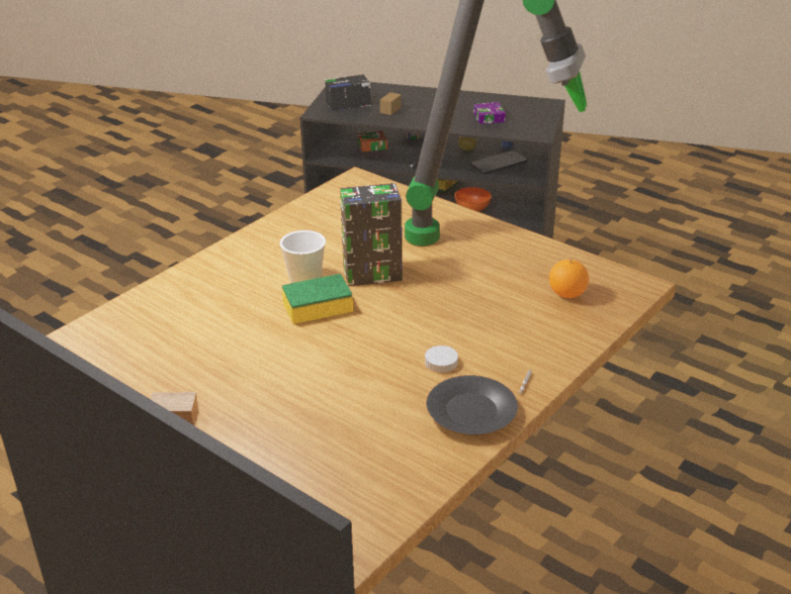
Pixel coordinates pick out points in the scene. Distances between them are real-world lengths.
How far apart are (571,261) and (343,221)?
413mm

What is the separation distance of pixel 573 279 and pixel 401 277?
12.37 inches

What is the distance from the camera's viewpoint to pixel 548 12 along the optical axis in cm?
169.6

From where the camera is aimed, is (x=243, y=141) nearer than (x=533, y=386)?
No

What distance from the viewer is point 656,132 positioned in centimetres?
444.1

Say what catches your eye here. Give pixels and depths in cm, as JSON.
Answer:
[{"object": "plate", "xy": [472, 404], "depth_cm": 158.8}, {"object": "box", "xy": [372, 234], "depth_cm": 182.3}]

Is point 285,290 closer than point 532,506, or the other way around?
point 285,290

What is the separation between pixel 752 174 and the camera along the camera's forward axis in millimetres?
4180

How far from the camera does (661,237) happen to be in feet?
12.374

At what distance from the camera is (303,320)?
177.8cm

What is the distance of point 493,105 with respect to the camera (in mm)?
2964

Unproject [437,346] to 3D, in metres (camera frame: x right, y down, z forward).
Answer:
(0.070, 0.083, 1.695)

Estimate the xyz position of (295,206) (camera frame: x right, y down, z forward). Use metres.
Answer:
(-0.209, -0.188, 2.131)

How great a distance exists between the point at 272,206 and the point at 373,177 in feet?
5.940

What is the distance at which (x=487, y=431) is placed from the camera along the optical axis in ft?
4.987

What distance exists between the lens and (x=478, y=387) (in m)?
1.615

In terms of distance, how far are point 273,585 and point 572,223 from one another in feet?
8.914

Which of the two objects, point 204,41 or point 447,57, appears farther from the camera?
point 204,41
